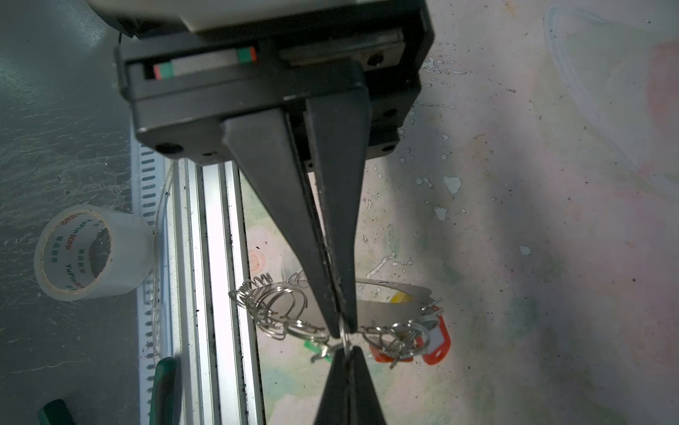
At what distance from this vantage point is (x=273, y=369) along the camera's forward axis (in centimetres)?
25.8

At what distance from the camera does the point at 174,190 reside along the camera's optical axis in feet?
0.978

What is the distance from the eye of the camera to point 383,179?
0.281m

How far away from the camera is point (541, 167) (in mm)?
270

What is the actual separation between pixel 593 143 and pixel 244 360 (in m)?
0.451

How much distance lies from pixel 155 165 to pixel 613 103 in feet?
1.824

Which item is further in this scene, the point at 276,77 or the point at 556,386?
the point at 556,386

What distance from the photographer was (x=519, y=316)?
0.815 ft

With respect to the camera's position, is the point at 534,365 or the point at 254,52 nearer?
the point at 254,52

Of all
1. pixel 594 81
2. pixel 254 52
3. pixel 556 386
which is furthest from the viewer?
pixel 594 81

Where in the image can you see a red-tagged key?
[433, 345]

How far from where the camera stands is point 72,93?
0.331 meters

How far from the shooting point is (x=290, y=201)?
80 millimetres

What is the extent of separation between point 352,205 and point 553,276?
0.280 metres

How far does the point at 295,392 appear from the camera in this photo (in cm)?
25.3

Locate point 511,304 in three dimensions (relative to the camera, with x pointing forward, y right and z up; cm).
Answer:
(25.1, 17.3, -8.1)

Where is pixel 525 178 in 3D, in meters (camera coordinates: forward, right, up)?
(0.270, 0.203, 0.046)

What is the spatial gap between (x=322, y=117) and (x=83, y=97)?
0.450 meters
